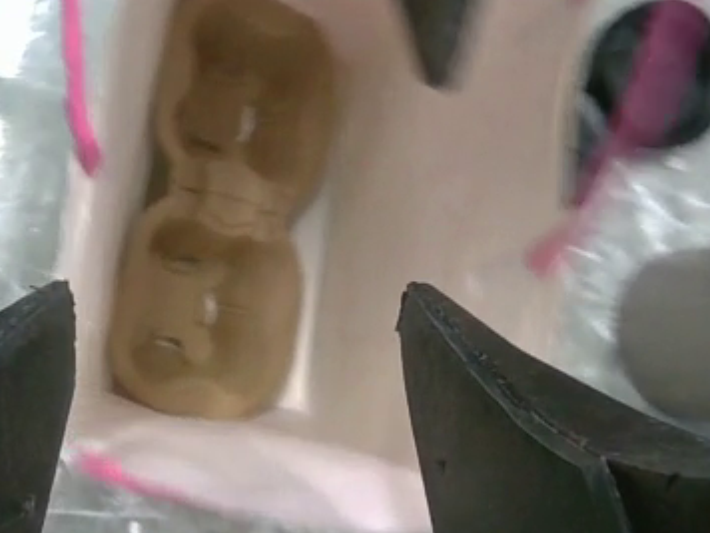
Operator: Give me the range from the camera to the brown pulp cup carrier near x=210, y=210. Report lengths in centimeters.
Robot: 40.2 centimeters.
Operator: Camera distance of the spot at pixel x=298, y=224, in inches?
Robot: The camera is 17.7 inches from the spot at pixel x=298, y=224.
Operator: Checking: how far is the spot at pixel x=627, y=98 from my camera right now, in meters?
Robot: Somewhere near 0.496 meters.
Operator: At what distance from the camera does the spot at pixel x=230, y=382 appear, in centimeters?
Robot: It's roughly 40.4 centimeters from the lens.
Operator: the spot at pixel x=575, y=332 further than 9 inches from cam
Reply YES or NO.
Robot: YES
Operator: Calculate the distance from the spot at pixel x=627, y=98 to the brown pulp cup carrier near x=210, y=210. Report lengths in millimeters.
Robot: Roughly 269 millimeters.
